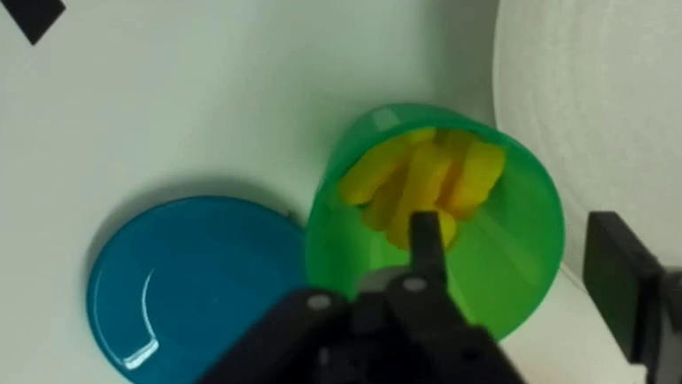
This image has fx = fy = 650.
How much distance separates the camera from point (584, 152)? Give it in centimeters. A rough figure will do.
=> roughly 25 cm
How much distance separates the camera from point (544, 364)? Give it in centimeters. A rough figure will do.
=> roughly 30 cm
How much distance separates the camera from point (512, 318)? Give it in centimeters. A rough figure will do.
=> roughly 20 cm
